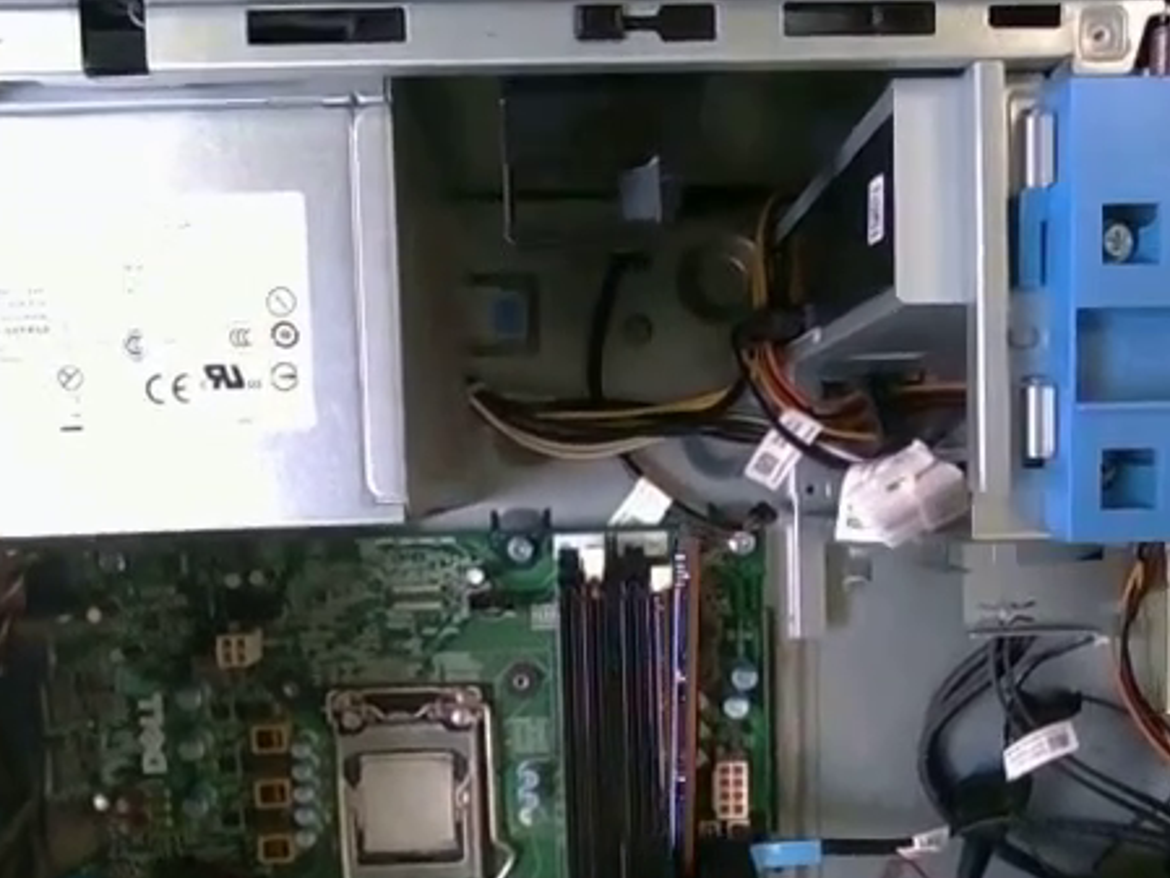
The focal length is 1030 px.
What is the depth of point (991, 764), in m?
0.36
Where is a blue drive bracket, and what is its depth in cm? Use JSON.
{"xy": [1150, 337], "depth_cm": 18.7}
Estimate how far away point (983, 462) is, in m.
0.19
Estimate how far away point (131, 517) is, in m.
0.19
